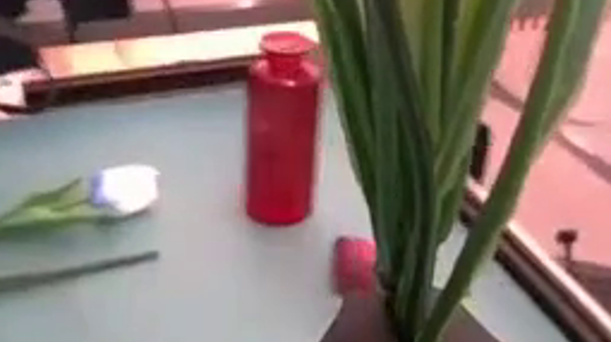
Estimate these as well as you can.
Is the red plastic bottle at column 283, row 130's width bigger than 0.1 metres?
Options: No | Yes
No

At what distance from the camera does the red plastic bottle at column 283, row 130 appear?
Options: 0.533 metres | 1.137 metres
0.533 metres

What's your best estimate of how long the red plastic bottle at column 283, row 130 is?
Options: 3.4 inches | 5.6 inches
5.6 inches

